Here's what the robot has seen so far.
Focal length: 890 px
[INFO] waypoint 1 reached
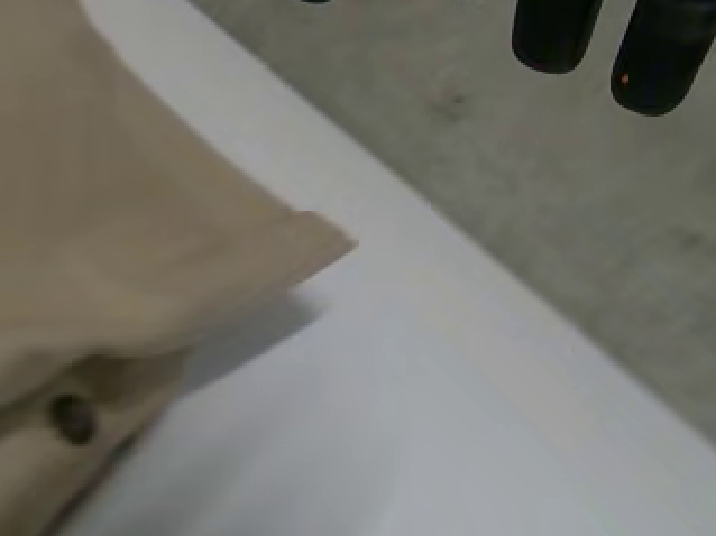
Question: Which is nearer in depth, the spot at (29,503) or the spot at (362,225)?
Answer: spot at (29,503)

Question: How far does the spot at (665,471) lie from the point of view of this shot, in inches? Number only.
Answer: 24.1

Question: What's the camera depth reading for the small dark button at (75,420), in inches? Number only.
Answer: 12.2

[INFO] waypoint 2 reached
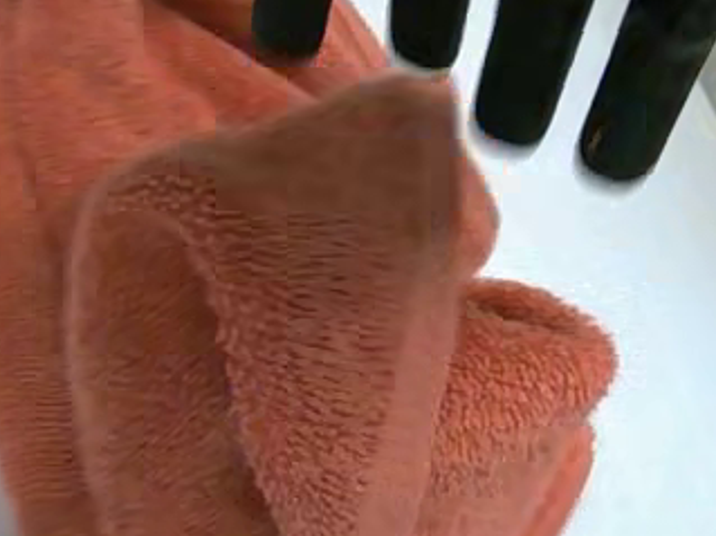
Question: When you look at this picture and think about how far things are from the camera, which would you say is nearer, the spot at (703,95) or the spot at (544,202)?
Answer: spot at (544,202)

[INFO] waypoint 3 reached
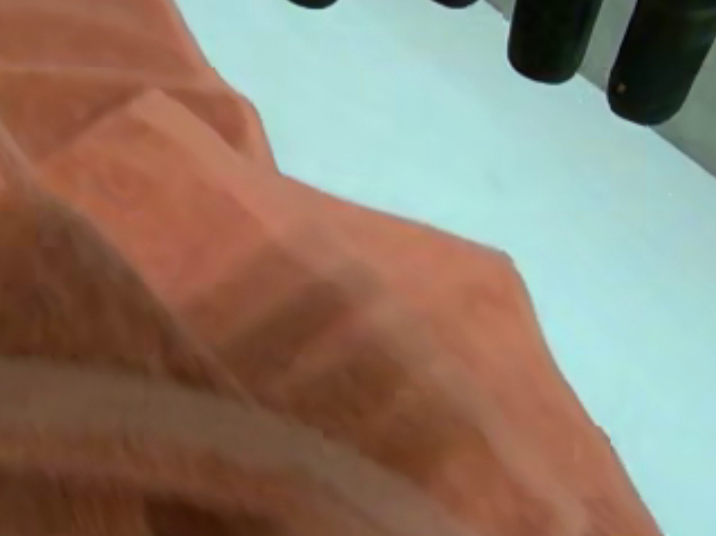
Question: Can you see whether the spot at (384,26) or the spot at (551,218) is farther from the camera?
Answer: spot at (384,26)

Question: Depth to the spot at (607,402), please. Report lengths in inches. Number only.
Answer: 14.2

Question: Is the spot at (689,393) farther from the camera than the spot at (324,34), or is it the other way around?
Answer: spot at (324,34)

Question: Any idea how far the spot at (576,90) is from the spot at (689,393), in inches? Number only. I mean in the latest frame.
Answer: 12.3

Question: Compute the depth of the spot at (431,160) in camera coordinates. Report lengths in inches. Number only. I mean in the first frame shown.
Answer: 28.5

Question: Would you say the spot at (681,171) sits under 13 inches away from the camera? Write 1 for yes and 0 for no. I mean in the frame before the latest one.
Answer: 0

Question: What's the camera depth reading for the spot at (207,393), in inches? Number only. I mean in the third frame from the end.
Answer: 14.8

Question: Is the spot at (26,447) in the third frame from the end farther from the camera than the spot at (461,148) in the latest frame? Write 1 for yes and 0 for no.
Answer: 0

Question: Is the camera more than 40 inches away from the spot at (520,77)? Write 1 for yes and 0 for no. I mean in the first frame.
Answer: 0

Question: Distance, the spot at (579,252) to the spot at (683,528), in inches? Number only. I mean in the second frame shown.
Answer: 6.2

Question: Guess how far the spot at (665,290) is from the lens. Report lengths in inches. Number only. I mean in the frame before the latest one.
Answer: 21.6

